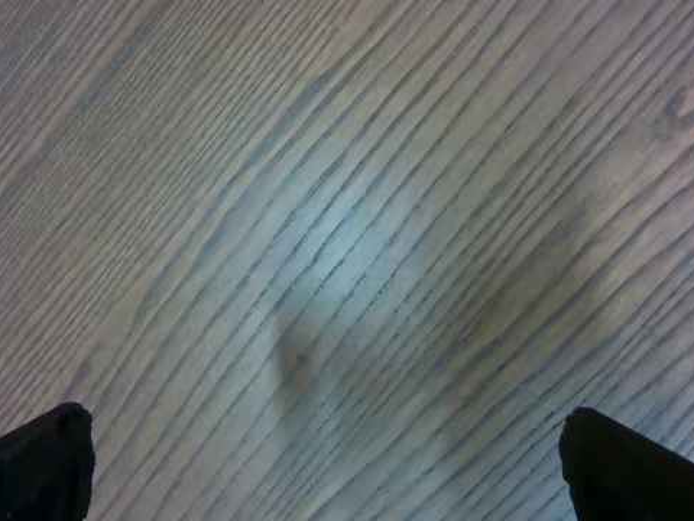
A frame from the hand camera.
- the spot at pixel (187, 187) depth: 20.9 centimetres
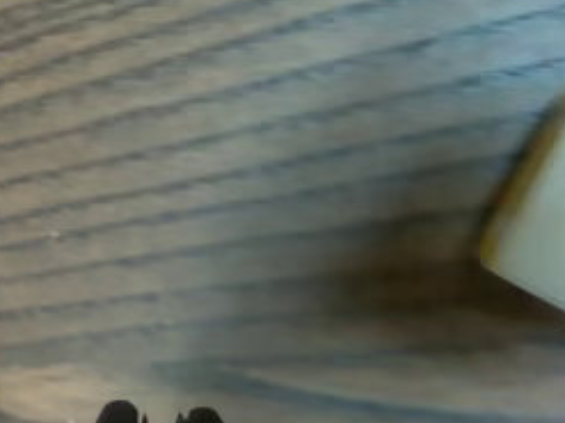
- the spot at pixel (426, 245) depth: 13.4 centimetres
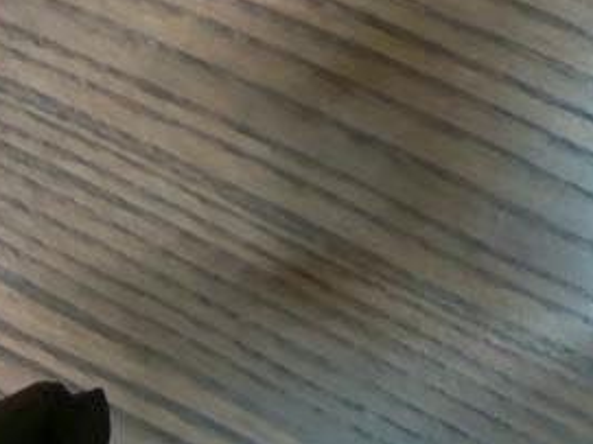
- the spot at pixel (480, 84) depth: 13.3 centimetres
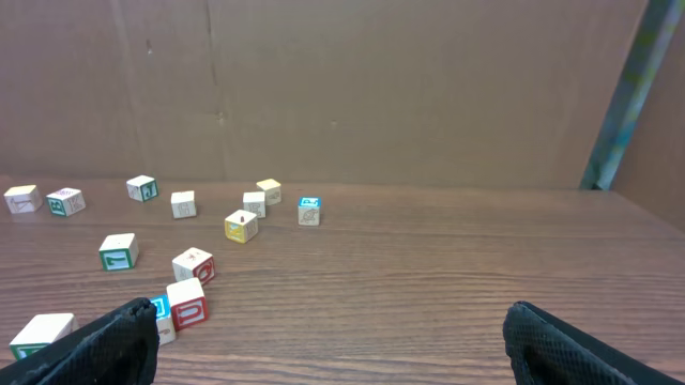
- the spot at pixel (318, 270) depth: 41.0 centimetres
